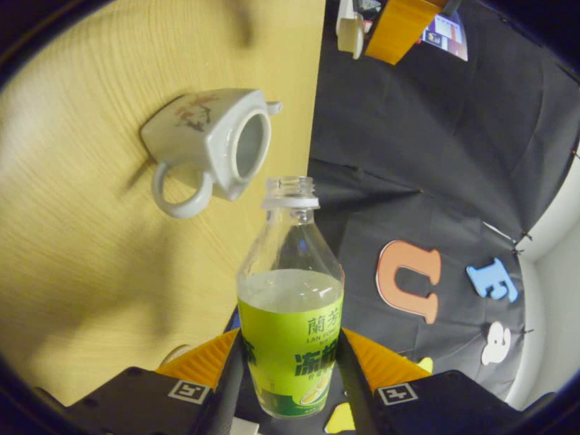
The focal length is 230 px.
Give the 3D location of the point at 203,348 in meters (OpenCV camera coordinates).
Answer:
(-0.048, 0.079, 0.098)

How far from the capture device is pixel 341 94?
31.31 inches

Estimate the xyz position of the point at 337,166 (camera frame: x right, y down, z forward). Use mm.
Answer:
(215, -266, 1006)

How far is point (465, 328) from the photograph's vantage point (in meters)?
0.60

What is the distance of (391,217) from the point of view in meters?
0.87

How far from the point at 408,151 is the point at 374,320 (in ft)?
2.51

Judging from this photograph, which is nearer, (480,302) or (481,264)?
(480,302)

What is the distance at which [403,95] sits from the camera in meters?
0.78

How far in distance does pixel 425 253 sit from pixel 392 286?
0.25 metres

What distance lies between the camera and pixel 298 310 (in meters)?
0.10

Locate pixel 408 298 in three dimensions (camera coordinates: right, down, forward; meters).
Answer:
(0.411, 0.311, 0.667)

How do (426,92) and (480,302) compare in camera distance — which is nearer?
(480,302)

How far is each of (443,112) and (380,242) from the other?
758 mm

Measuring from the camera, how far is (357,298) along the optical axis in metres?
0.64

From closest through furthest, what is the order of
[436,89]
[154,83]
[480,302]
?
[154,83] < [480,302] < [436,89]

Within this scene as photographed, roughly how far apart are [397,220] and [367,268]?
0.30 metres

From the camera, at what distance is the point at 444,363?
19.86 inches

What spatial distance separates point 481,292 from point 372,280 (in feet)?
2.06

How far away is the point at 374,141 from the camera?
86.2cm

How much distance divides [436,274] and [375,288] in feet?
1.01

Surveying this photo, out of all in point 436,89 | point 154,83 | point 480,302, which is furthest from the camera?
point 436,89

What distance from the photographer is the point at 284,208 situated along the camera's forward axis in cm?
11.4

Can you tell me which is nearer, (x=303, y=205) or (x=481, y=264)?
(x=303, y=205)
